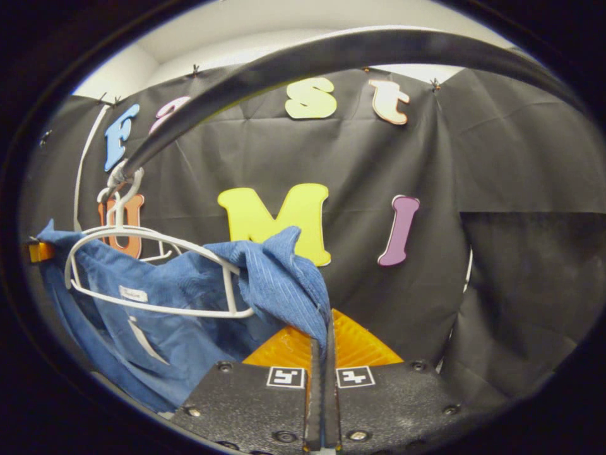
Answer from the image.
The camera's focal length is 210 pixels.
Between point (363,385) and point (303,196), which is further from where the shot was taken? point (303,196)
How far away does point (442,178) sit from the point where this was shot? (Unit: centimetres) 65.6
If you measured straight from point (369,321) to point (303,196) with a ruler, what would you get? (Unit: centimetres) 56.1
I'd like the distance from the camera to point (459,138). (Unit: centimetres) 60.5
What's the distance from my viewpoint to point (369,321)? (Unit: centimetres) 64.7
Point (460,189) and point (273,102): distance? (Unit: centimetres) 81.7
